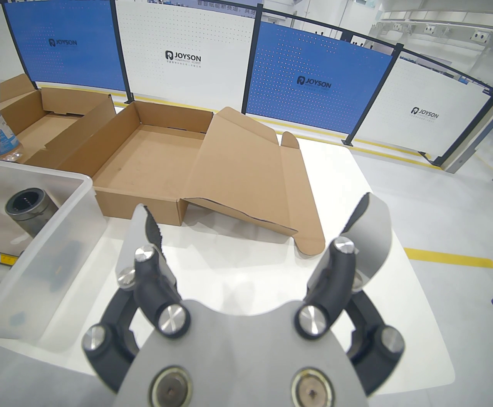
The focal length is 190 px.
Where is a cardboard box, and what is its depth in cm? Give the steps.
Pixel: (155, 156)
Edges: (83, 145), (310, 189)
Size in the image = sqrt((310 - 83)^2 + (189 - 145)^2) = 231 px
Actual size: about 47.7 cm
Distance = focal length * actual size / size in the image = 190 * 47.7 / 231 = 39.2 cm
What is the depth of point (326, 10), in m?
2.062
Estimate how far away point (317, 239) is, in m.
0.332
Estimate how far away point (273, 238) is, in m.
0.326
